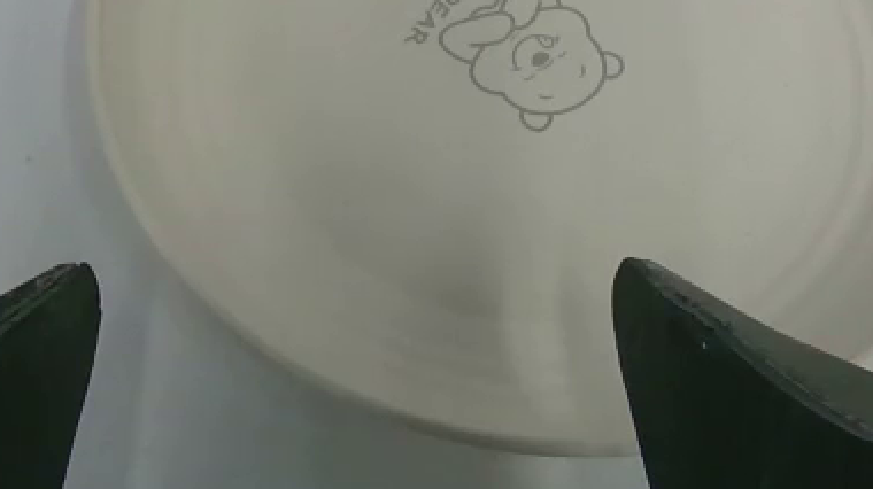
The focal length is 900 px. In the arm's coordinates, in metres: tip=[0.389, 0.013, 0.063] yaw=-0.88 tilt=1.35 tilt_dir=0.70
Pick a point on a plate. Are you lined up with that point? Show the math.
Plate: pixel (541, 58)
Where the gripper would land if lowered vertically: (355, 361)
Gap right in the image ≈ 0.045 m
Gap up in the image ≈ 0.075 m
Image right, in the arm's axes = (cos(yaw), sin(yaw)) = (cos(-0.88), sin(-0.88)) = (0.637, -0.771)
Image up, in the arm's axes = (-sin(yaw), cos(yaw)) = (0.771, 0.637)
Move = gap right × image right + gap up × image up = 0.045 × (0.637, -0.771) + 0.075 × (0.771, 0.637) = (0.086, 0.013) m
Goal = tip + move = (0.389, 0.013) + (0.086, 0.013) = (0.475, 0.026) m
Distance to move = √(0.086² + 0.013²) = 0.087 m
Lined up (within 0.02 m)? 0.087 ≥ 0.02, so no
